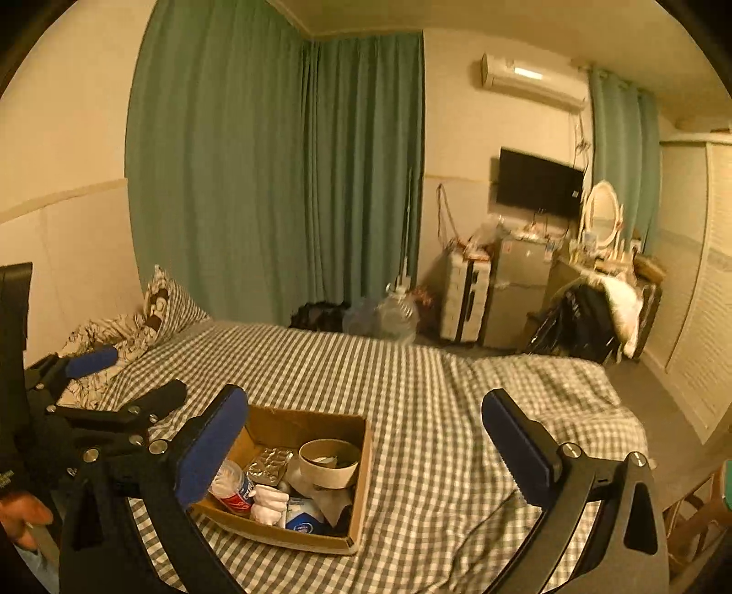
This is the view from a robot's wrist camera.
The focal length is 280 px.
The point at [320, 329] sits two hundred fourteen centimetres from the camera.
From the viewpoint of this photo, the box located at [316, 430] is thirty-nine centimetres away.
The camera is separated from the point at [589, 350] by ninety-four centimetres.
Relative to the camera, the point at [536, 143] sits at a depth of one hundred fifty-nine centimetres.
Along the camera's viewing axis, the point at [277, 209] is one hundred seventy-six centimetres out.
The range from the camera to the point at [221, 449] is eight centimetres.
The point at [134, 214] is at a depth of seventy centimetres.
